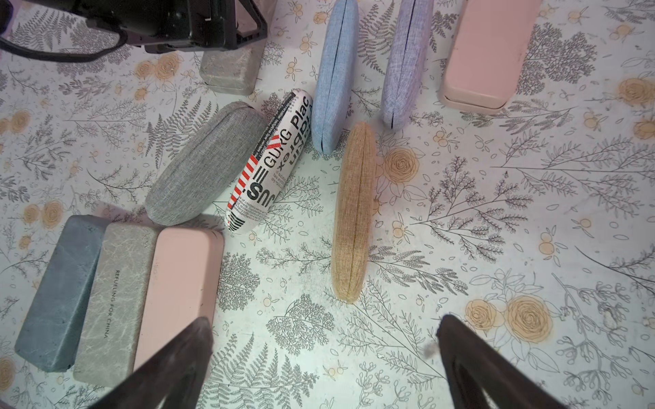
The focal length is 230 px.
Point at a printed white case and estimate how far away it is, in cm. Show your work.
Location: (269, 160)
Edges: (253, 152), (290, 175)
Apparent span = sqrt((290 - 253)^2 + (175 - 152)^2) = 44 px
Actual span: about 4.4 cm
Distance = focal length * actual span / apparent span = 230 * 4.4 / 44 = 23.0 cm
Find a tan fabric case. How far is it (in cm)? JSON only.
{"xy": [354, 212], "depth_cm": 19.7}
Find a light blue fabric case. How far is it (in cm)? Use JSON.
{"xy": [335, 70], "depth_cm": 22.9}
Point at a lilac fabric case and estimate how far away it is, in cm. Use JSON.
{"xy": [404, 63], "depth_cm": 22.3}
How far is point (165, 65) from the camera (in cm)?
32.6
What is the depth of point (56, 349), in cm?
24.7
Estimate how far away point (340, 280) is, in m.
0.20
